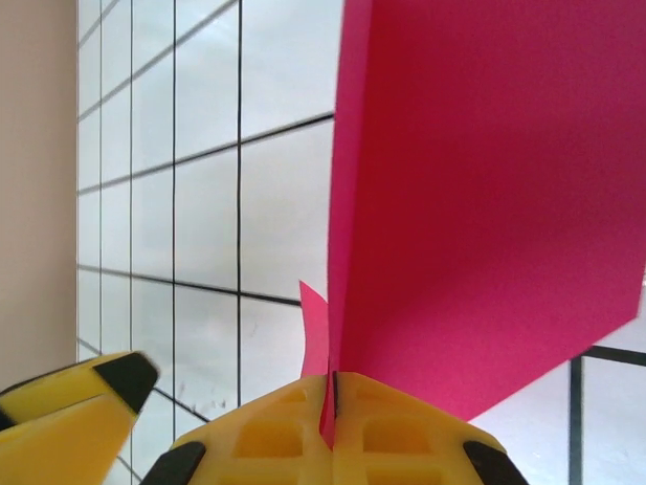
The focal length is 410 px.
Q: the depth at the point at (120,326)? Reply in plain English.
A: Depth: 44.2 cm.
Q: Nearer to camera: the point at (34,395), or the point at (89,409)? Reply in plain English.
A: I'd say the point at (89,409).
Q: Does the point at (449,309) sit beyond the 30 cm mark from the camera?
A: nope
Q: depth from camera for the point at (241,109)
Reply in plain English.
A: Approximately 27.5 cm.
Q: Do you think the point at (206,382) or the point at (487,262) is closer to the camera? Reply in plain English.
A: It looks like the point at (487,262) is nearer.
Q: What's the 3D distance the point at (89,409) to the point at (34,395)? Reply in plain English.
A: Roughly 6.9 cm.
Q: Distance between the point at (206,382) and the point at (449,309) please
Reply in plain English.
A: Roughly 22.0 cm in a straight line.
